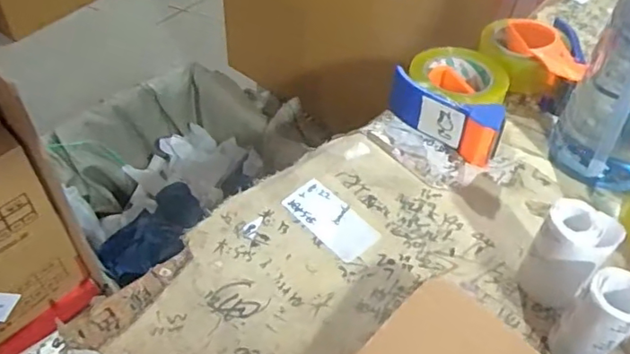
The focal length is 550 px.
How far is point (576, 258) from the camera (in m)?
0.452
